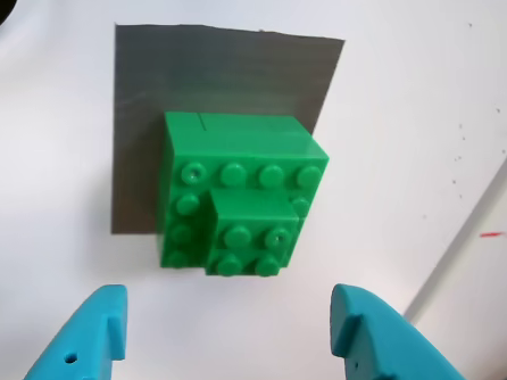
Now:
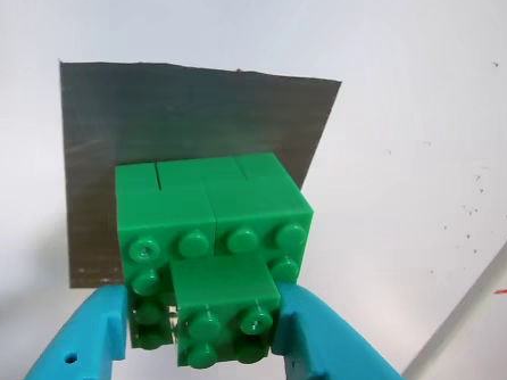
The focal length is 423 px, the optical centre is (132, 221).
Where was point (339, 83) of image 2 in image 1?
[342, 42]
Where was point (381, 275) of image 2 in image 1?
[380, 220]
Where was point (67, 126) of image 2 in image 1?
[118, 82]
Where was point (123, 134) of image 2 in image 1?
[164, 89]
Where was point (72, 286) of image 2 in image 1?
[112, 231]
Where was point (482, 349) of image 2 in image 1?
[471, 294]
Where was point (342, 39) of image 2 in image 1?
[347, 4]
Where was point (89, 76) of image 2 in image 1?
[140, 37]
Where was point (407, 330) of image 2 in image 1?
[403, 274]
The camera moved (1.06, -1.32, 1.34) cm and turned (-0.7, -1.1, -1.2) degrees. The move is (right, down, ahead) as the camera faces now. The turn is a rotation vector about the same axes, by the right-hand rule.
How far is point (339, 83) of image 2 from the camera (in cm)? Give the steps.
In image 1: (342, 42)
Lens distortion: small
Corrected for the turn = (342, 42) rotated by (0.7, 1.1, 1.2) degrees = (357, 39)
Shift in y = 39 - 83 = -44 px
Pixels from centre = 39 - 221 = -182 px
Depth = (focal length · move down - pixels from centre · move ahead) / shift = (423 · (-1.32) - (-182) · 1.34) / (-44) = (-558.36 - (-243.88)) / (-44) = -314.48 / (-44) = 7.1 cm
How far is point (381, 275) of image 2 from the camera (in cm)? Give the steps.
In image 1: (380, 220)
Lens distortion: small
Corrected for the turn = (380, 220) rotated by (0.7, 1.1, 1.2) degrees = (391, 220)
Shift in y = 220 - 275 = -55 px
Pixels from centre = 220 - 221 = -1 px
Depth = (focal length · move down - pixels from centre · move ahead) / shift = (423 · (-1.32) - (-1) · 1.34) / (-55) = (-558.36 - (-1.34)) / (-55) = -557.02 / (-55) = 10.1 cm
